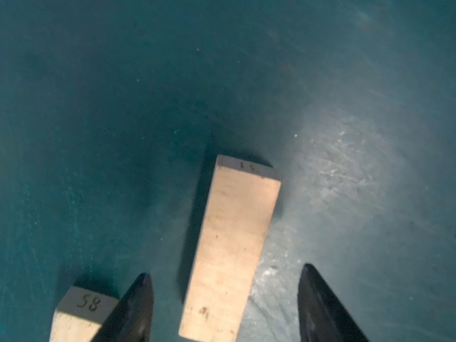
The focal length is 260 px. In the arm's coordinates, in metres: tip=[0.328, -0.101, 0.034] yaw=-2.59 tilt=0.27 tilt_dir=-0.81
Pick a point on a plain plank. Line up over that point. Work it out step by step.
Plain plank: pixel (244, 188)
Where the gripper would land: (212, 266)
Gap right in the picture ≈ 0.012 m
Gap up in the picture ≈ 0.031 m
Picture right, in the arm's axes = (cos(yaw), sin(yaw)) = (cos(-2.59), sin(-2.59)) = (-0.852, -0.524)
Picture up, in the arm's axes = (-sin(yaw), cos(yaw)) = (0.524, -0.852)
Move = gap right * picture right + gap up * picture up = 0.012 * (-0.852, -0.524) + 0.031 * (0.524, -0.852) = (0.006, -0.033) m
New position = tip + move = (0.328, -0.101) + (0.006, -0.033) = (0.334, -0.134) m
Distance to move = sqrt(0.006^2 + (-0.033)^2) = 0.034 m
Lined up before the move (within 0.02 m)? 0.034 >= 0.02, so no
